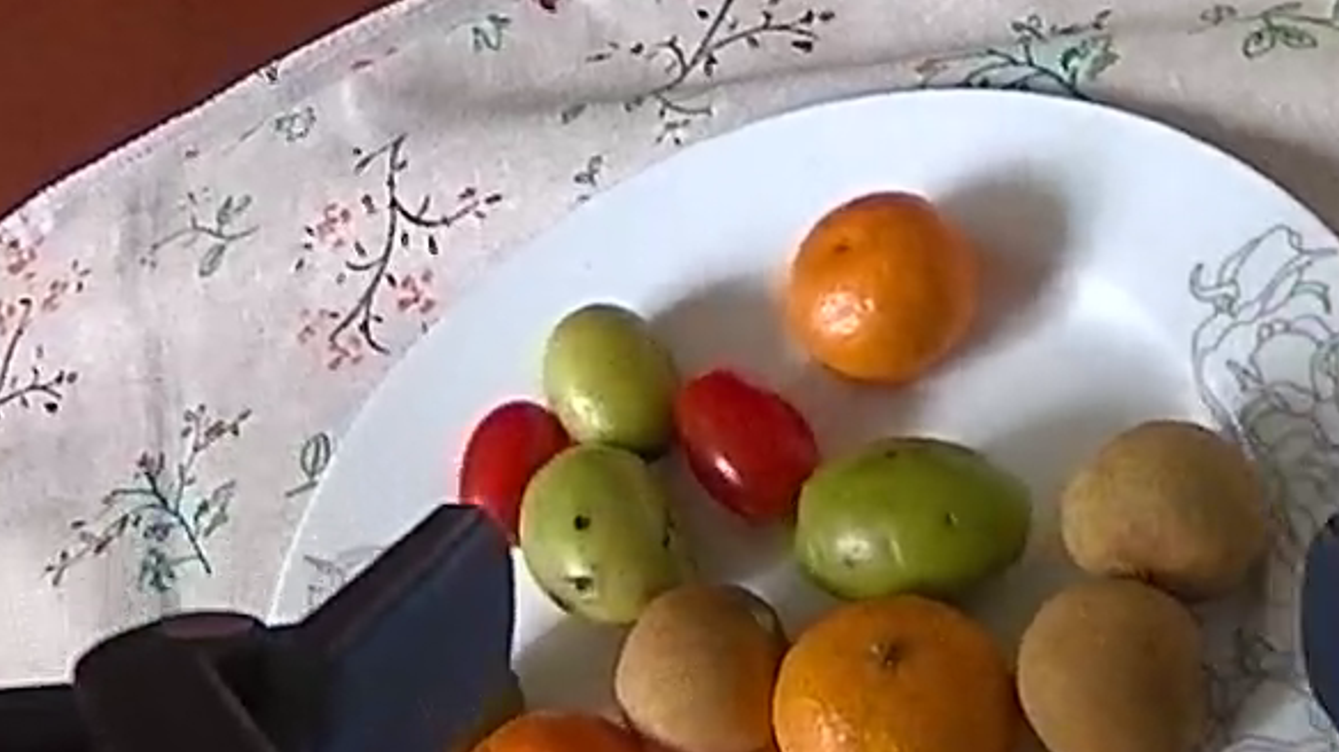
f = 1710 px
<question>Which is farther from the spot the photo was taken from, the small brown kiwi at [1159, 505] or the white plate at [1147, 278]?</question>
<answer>The white plate.</answer>
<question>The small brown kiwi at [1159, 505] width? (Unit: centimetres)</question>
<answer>2.9 centimetres.</answer>
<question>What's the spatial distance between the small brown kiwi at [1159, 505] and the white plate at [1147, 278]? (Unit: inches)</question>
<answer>2.2 inches.</answer>
